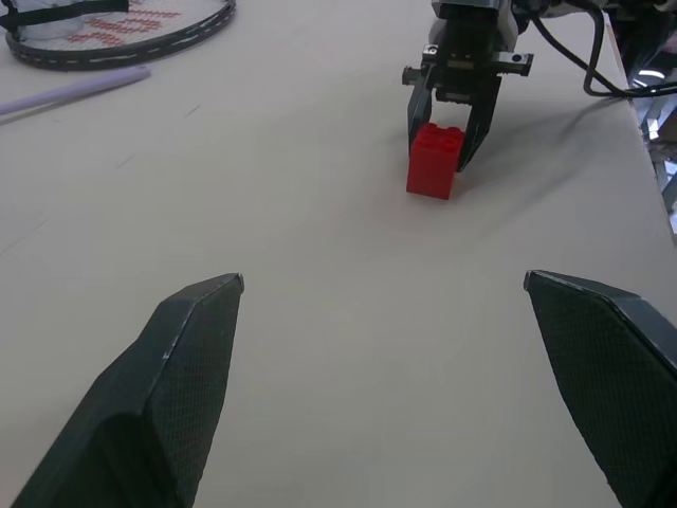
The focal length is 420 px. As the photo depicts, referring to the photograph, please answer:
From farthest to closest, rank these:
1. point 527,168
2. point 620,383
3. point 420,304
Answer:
point 527,168, point 420,304, point 620,383

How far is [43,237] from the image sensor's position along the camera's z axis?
0.269 m

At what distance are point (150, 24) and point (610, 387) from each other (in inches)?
25.64

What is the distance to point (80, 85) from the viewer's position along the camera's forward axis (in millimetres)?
416

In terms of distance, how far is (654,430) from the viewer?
62 millimetres

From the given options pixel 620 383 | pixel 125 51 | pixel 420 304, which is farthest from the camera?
pixel 125 51

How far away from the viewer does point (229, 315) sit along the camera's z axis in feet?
0.293

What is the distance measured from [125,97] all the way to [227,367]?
1.369 ft

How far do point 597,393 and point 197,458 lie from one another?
71 mm

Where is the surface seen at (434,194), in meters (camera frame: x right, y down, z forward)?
(0.067, -0.043, 0.290)

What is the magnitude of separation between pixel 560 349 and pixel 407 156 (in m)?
0.262

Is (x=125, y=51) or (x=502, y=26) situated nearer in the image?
(x=502, y=26)

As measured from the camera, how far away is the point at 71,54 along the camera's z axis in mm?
455

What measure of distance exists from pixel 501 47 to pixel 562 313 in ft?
0.857

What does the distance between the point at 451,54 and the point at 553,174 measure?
117mm

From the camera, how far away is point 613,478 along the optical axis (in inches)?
2.75

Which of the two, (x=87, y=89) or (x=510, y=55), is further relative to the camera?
(x=87, y=89)

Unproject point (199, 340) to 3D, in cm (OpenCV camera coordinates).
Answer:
(-2.4, 1.5, 7.2)

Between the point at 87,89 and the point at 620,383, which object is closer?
the point at 620,383

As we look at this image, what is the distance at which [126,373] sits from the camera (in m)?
0.061

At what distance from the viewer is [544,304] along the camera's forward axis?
0.093 metres

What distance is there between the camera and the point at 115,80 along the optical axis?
42.6cm

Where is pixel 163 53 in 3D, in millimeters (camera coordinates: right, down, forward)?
(-204, -236, 482)
